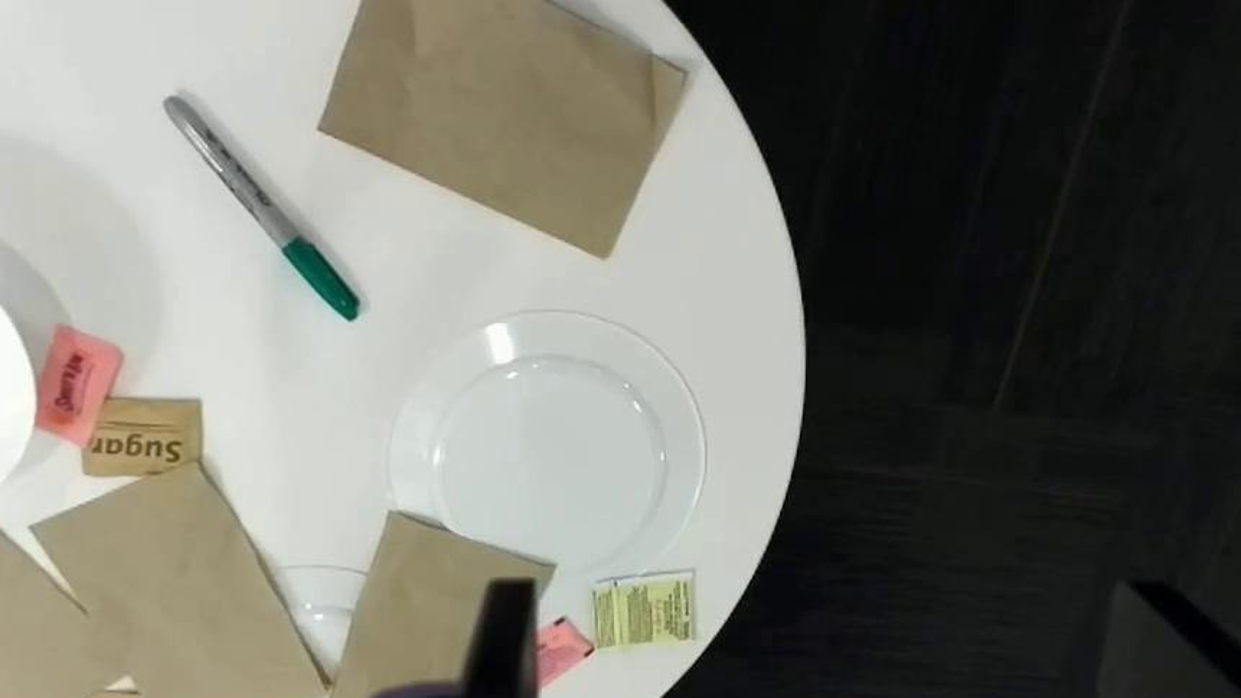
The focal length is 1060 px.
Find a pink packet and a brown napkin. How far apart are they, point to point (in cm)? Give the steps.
Pink packet: pixel (82, 356), depth ≈ 56.5 cm
Brown napkin: pixel (518, 104), depth ≈ 54.3 cm
Gap in the image plane ≈ 26.7 cm
Depth gap = 56.5 - 54.3 = 2.2 cm
Total distance = sqrt(gap in the image plane^2 + depth gap^2) = sqrt(26.7^2 + 2.2^2) = 26.8 cm
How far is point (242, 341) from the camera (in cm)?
57.8
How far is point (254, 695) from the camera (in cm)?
65.6
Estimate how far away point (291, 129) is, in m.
0.536
